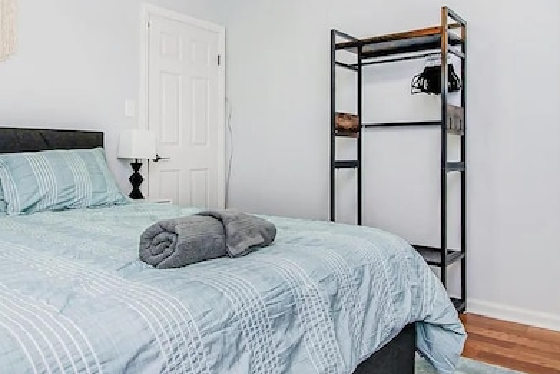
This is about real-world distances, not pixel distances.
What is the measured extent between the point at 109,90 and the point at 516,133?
8.92 feet

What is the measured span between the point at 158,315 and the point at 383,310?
2.81ft

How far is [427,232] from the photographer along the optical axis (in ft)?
10.7

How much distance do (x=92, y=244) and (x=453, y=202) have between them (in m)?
2.41

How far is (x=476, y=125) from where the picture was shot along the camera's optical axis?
3.04 metres

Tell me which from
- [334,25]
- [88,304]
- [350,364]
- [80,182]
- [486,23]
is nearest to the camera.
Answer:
[88,304]

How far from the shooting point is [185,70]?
12.7 feet

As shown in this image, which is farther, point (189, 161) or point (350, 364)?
point (189, 161)

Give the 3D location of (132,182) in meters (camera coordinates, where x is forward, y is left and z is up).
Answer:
(3.35, 1.09, 0.03)

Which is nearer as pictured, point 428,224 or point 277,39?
point 428,224

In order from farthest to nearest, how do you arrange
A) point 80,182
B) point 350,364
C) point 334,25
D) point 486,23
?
point 334,25 → point 486,23 → point 80,182 → point 350,364

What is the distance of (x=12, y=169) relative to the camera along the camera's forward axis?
7.60 ft

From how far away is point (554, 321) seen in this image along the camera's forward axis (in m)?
2.86

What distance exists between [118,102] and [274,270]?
258cm

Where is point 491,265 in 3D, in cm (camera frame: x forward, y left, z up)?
(304, -130, -48)

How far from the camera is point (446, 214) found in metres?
2.88

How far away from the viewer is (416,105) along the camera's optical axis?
3.23 m

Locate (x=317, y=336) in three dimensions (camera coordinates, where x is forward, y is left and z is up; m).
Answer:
(1.24, -0.09, -0.38)

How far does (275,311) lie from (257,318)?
0.07 metres

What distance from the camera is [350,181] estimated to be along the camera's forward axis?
11.7 feet

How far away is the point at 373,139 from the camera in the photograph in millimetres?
3445

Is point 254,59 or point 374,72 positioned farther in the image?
point 254,59

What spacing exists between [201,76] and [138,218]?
2207 millimetres
